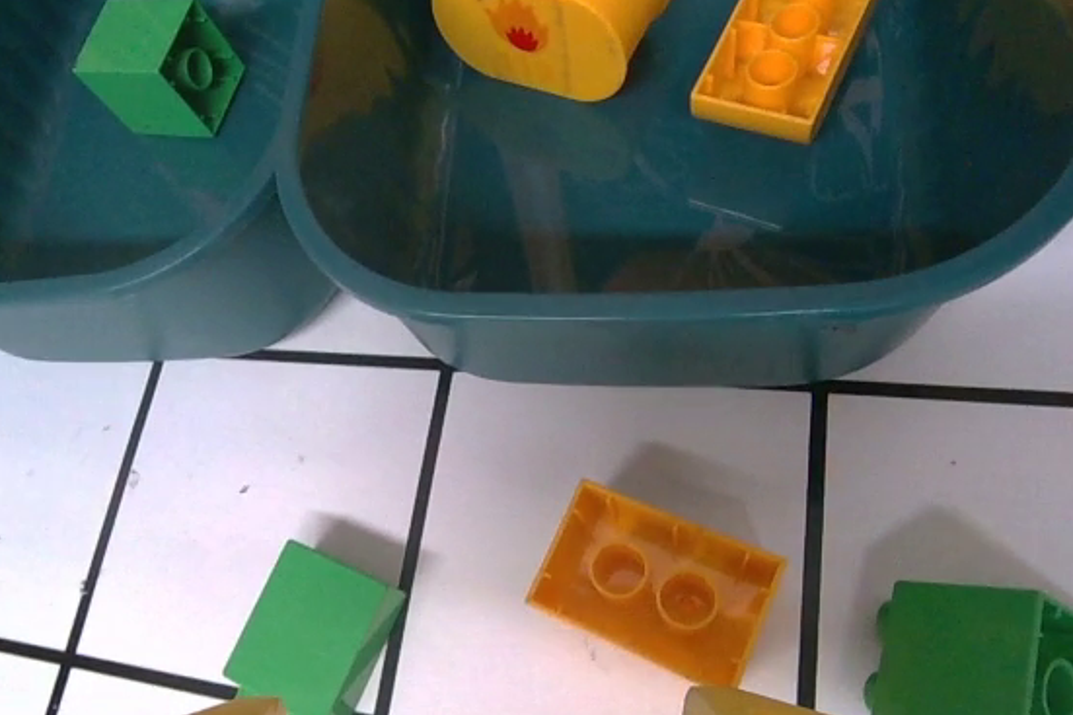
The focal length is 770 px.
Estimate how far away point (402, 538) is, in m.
0.21
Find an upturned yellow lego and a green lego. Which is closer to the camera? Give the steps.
Upturned yellow lego: at (659, 579), depth ≈ 16.9 cm
Green lego: at (164, 63), depth ≈ 24.6 cm
Comparison: 16.9 < 24.6
Answer: upturned yellow lego
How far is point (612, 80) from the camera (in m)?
0.22
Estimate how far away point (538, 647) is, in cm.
19.1
